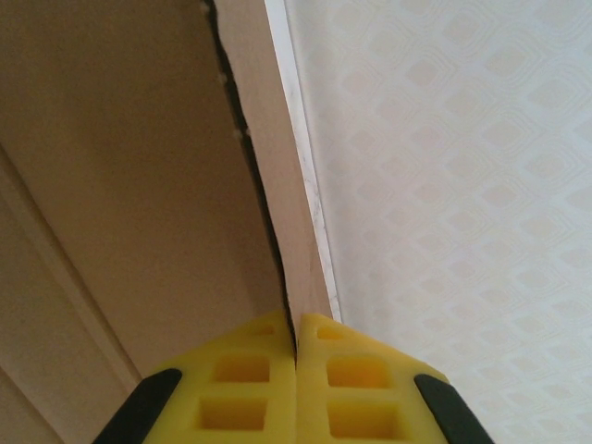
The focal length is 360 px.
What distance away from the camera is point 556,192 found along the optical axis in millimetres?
338

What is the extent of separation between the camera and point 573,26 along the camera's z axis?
0.922ft

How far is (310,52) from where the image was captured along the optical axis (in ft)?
1.302

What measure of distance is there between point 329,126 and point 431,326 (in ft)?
0.978

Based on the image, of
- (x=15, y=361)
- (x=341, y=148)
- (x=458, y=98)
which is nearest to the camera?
(x=15, y=361)

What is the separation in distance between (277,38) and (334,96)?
0.092 m

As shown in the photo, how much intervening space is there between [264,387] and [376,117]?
0.376 m

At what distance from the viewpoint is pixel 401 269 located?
46.8 centimetres

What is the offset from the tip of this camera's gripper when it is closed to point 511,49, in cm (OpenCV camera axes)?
(18.5, -17.6, 21.1)

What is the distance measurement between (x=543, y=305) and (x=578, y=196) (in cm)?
13.2

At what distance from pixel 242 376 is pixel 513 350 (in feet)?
1.564

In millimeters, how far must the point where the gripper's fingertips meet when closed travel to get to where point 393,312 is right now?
448

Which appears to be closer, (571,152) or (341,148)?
(571,152)

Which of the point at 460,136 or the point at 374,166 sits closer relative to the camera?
the point at 460,136

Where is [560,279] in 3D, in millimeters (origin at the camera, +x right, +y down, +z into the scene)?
(275, 62, 371)

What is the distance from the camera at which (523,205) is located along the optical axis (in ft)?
1.175

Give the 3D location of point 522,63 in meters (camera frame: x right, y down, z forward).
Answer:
(0.195, -0.135, 0.307)

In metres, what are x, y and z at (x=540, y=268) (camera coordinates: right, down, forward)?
(0.258, 0.051, 0.377)

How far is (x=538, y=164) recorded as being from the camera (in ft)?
1.099

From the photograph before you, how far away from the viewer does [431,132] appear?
37.2 cm

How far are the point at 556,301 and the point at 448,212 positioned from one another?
147 mm

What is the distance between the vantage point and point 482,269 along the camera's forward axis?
1.348ft

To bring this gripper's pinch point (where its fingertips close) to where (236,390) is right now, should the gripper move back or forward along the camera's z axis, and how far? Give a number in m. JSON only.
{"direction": "back", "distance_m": 0.036}

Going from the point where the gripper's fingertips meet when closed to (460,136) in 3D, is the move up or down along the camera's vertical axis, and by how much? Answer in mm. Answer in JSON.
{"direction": "up", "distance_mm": 113}

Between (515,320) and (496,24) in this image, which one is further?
(515,320)

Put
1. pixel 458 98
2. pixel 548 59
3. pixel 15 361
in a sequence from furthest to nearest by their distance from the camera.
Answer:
pixel 458 98
pixel 548 59
pixel 15 361

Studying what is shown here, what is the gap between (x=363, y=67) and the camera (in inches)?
14.89
